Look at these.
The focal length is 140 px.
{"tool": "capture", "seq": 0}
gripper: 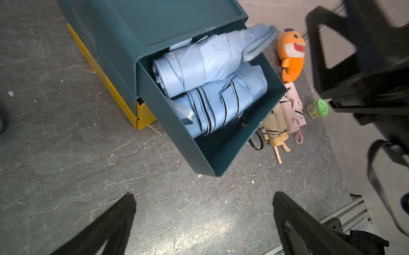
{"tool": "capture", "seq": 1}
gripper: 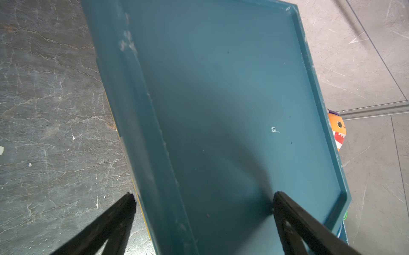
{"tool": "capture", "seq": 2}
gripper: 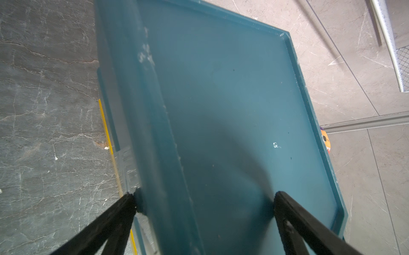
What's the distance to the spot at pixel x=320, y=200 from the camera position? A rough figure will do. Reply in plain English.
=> Around 13 cm.
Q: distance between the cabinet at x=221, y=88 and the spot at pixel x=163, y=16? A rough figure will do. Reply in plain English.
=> Roughly 5 cm.
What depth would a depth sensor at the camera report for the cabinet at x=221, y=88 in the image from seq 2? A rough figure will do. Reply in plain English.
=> 10 cm, roughly.
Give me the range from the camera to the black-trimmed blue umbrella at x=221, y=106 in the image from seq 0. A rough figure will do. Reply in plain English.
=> 18 cm.
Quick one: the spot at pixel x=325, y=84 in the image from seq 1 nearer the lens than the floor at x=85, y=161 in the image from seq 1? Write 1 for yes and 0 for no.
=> 0
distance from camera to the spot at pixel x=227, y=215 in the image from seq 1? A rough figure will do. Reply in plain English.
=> It's roughly 8 cm from the lens.
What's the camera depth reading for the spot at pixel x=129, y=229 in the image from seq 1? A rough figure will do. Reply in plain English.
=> It's roughly 9 cm from the lens.
